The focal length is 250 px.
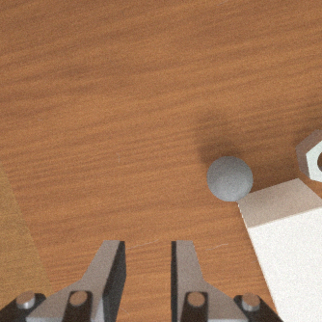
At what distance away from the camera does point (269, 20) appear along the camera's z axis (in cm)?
18.3

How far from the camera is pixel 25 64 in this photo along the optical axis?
0.213 m

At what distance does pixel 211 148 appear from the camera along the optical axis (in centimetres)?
22.2

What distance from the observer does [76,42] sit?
203 mm

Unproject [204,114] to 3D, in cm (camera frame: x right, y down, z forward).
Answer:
(3.9, -4.3, 21.2)

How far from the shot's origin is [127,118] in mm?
221

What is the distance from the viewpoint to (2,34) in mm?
206

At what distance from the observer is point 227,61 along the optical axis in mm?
196

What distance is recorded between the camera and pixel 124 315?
29.5cm

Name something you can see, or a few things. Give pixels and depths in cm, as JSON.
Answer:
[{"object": "ball", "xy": [230, 178], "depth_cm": 19.2}, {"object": "box", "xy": [303, 264], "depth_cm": 19.4}]
